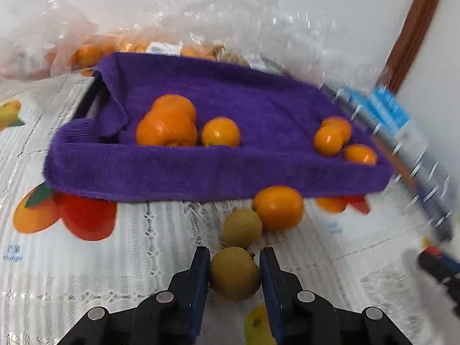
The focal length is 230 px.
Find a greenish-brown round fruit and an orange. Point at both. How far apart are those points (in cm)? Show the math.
Greenish-brown round fruit: pixel (234, 272), depth ≈ 10.6 cm
Orange: pixel (278, 206), depth ≈ 14.7 cm
Offset in the image plane ≈ 4.1 cm
Depth offset = 14.7 - 10.6 = 4.1 cm
Total distance = √(offset in the image plane² + depth offset²) = √(4.1² + 4.1²) = 5.8 cm
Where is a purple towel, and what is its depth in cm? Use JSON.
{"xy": [94, 157], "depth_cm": 11.6}
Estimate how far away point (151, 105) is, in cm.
21.7
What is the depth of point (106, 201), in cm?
13.7
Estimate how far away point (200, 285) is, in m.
0.089
